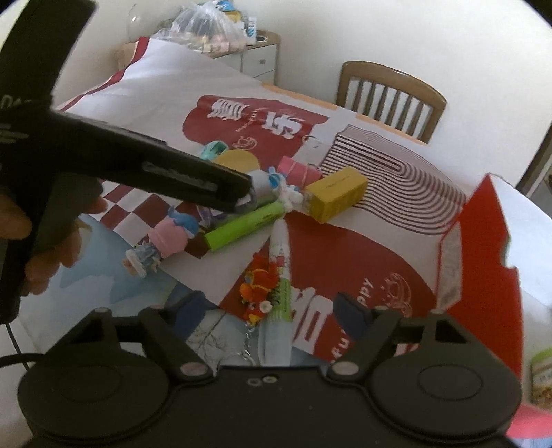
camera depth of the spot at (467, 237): 188mm.
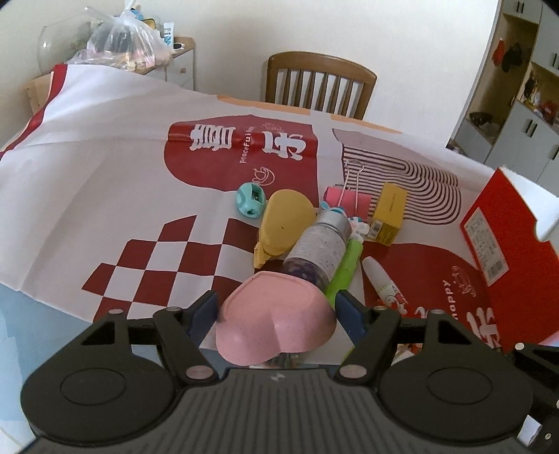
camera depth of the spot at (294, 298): 131mm.
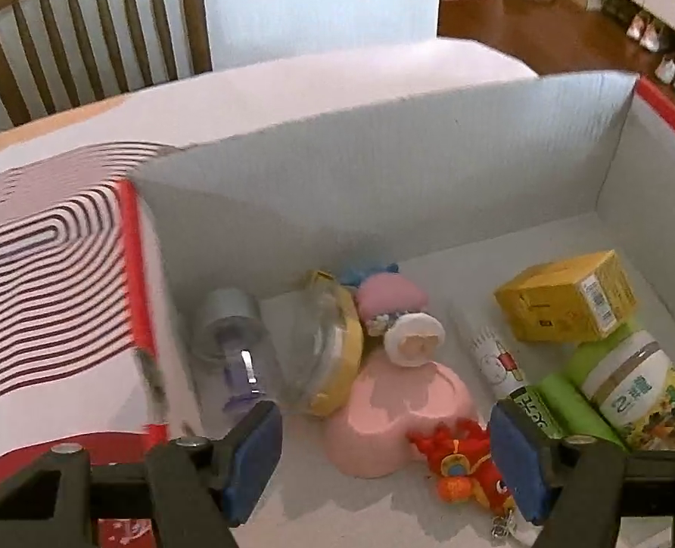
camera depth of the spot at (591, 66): 1912mm.
